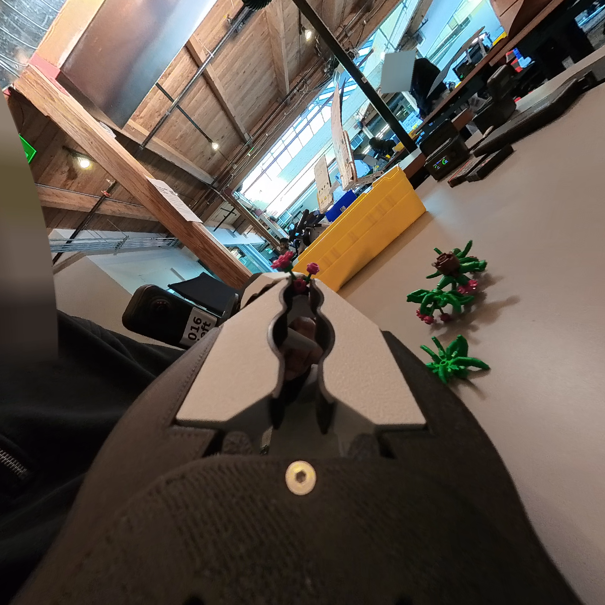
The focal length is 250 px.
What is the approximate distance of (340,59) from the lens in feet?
4.572

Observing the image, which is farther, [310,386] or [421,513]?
[310,386]

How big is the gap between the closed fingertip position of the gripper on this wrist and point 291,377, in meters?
0.149

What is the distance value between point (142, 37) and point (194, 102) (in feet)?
8.291

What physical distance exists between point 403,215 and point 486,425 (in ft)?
1.434

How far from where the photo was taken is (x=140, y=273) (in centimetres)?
453.7

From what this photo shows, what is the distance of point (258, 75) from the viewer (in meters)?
4.621

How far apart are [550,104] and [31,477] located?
0.706 meters

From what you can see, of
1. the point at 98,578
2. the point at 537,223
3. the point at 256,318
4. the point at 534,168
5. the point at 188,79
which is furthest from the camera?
the point at 188,79

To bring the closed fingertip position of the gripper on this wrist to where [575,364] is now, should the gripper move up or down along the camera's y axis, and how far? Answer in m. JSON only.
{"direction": "down", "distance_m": 0.043}

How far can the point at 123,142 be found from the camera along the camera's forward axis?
11.425 ft

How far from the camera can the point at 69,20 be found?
1705 mm

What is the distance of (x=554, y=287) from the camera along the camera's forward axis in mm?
156

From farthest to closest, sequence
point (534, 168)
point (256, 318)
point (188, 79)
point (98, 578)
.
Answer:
1. point (188, 79)
2. point (534, 168)
3. point (256, 318)
4. point (98, 578)

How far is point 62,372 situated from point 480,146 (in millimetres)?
704

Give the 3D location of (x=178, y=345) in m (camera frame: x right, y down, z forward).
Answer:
(-0.119, 0.042, 0.245)

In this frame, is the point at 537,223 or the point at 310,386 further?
the point at 310,386

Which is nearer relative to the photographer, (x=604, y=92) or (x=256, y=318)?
(x=256, y=318)

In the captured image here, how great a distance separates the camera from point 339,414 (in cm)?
7.0

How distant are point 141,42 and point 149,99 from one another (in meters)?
1.877

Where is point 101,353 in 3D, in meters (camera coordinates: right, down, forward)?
(-0.253, 0.064, 0.319)

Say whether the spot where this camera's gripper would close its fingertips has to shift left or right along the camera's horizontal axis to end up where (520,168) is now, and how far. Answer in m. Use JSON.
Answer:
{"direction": "right", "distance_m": 0.271}

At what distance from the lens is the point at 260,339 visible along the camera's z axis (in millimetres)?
89

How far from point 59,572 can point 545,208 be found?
333 mm

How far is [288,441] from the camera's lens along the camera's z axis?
249 millimetres

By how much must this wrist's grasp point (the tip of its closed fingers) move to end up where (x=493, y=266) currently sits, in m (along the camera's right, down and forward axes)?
(0.161, -0.016, 0.062)

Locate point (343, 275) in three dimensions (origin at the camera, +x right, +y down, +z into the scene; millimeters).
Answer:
(84, -56, 524)
